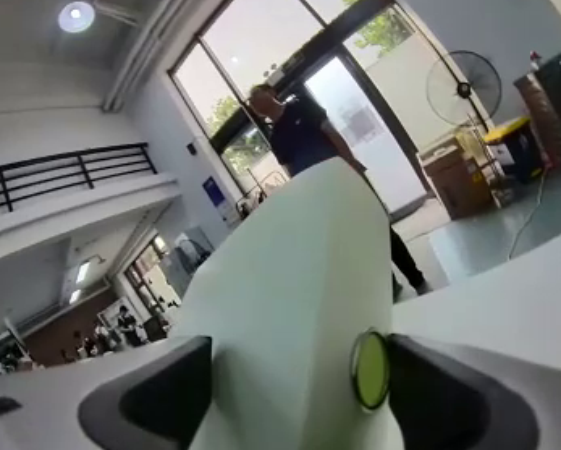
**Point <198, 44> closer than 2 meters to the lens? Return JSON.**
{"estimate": false}

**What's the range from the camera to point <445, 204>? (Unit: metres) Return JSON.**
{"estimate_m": 2.04}

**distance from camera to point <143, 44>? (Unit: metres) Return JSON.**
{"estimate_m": 3.26}

